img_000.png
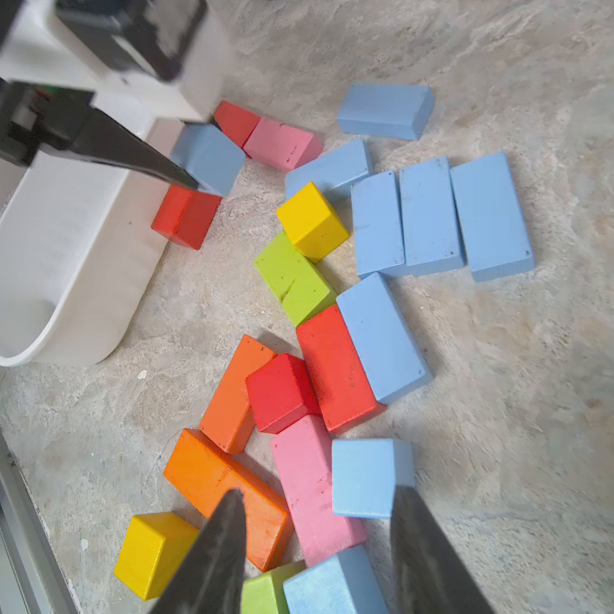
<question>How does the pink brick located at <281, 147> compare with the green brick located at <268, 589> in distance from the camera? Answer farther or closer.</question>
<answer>Farther</answer>
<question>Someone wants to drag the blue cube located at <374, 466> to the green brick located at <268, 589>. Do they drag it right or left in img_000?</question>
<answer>Left</answer>
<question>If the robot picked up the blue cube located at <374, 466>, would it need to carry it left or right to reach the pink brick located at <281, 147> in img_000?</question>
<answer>Left</answer>
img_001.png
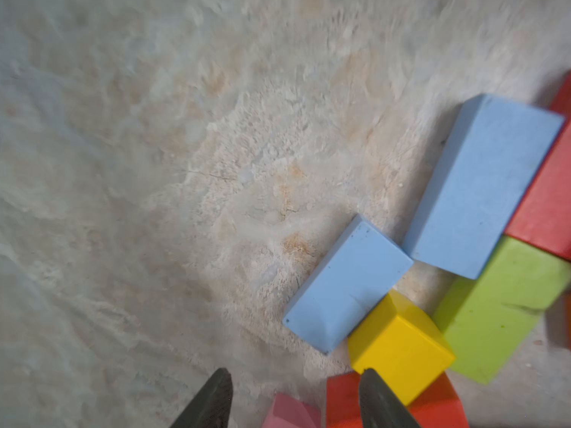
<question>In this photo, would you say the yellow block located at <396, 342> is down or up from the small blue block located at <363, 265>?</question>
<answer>Down</answer>
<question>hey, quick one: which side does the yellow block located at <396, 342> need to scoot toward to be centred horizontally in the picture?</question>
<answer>Left</answer>
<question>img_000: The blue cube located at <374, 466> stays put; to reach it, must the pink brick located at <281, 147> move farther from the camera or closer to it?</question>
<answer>Closer</answer>
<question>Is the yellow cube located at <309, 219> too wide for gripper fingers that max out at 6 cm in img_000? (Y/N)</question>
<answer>N</answer>
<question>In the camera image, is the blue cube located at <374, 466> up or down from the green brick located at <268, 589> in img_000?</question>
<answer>Up</answer>
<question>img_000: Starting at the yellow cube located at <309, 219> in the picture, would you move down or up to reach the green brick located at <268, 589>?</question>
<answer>Down</answer>
